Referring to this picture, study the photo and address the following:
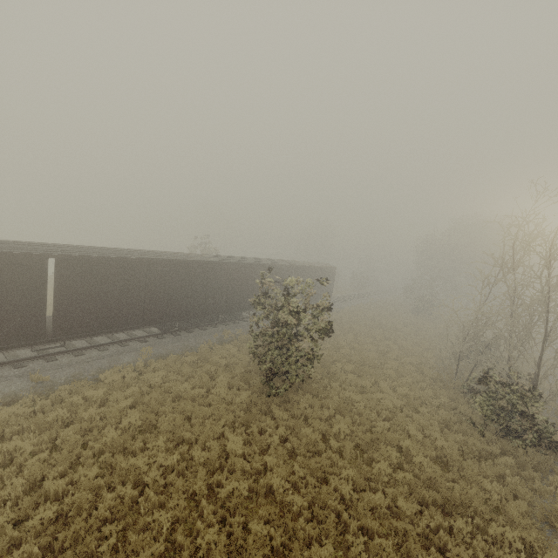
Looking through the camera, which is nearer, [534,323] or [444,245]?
[534,323]

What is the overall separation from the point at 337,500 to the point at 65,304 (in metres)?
12.4

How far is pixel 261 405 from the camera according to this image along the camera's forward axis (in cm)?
1160

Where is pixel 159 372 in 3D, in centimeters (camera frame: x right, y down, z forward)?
(-541, 426, 1268)

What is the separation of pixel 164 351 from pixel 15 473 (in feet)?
26.3

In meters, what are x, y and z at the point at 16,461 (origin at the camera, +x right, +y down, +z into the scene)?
(-6.99, 4.86, 7.42)

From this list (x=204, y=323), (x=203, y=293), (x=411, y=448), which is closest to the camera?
(x=411, y=448)

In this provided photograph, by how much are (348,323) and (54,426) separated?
2331cm

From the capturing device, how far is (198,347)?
16.7m

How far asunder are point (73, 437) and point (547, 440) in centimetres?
1632

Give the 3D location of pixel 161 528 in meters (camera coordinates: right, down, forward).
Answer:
(-2.71, 5.78, 6.46)

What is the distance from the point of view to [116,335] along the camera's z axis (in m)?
16.1

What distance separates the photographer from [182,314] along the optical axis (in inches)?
655

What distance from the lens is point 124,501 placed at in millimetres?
6859

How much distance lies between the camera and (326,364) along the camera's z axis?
16062 mm

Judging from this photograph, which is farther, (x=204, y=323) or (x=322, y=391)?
(x=204, y=323)

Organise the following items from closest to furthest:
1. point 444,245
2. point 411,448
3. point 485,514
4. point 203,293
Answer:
point 485,514 → point 411,448 → point 203,293 → point 444,245

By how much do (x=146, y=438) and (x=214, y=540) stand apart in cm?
446

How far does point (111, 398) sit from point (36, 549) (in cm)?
534

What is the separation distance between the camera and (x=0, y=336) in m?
10.3

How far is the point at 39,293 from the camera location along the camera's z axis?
1101 centimetres

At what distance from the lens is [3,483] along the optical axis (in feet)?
23.5

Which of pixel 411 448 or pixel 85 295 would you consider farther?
pixel 85 295
